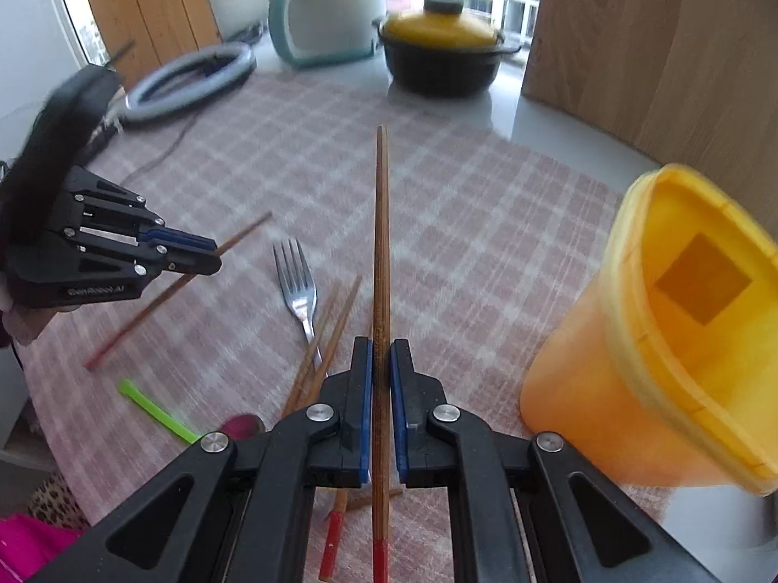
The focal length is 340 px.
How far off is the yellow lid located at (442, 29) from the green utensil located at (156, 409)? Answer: 45.6 cm.
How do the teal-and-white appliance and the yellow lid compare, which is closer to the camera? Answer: The yellow lid.
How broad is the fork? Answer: 2.5 cm.
